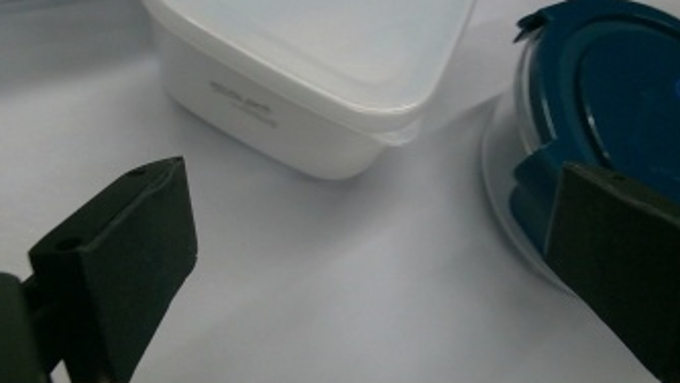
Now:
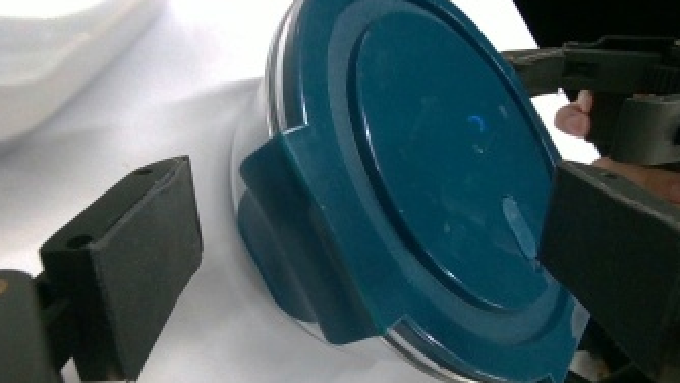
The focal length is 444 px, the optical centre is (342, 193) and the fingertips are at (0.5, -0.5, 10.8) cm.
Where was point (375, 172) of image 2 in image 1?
[604, 158]
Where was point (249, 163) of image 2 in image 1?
[521, 170]
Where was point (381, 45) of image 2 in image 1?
[598, 60]
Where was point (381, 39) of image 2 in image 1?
[597, 56]
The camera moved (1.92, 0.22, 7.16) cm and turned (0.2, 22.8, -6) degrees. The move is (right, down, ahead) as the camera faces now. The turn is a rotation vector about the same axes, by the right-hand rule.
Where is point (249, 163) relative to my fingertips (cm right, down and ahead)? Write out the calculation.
Match in image 1: (521, 170)
Lens distortion: small
Corrected for the turn = (521, 170) rotated by (-0.2, -22.8, 6) degrees = (337, 182)
Disparity in x = 337 - 249 = 88 px
Pixels from centre = 337 - 342 = -5 px
Depth = (focal length * move right - pixels from centre * move ahead) / disparity = (444 * 1.92 - (-5) * 7.16) / 88 = (852.48 - (-35.8)) / 88 = 888.28 / 88 = 10.1 cm
Right of the camera = (x - centre x) * depth / focal length = (249 - 342) * 10.1 / 444 = -2.1 cm
Down from the camera = (y - centre y) * depth / focal length = (163 - 193) * 10.1 / 444 = -0.7 cm
Offset = (right, down, depth) - fingertips = (-2.1, -0.7, 10.1) - (0.5, -0.5, 10.8) = (-2.6, -0.2, -0.7) cm
Between the fingers? maybe
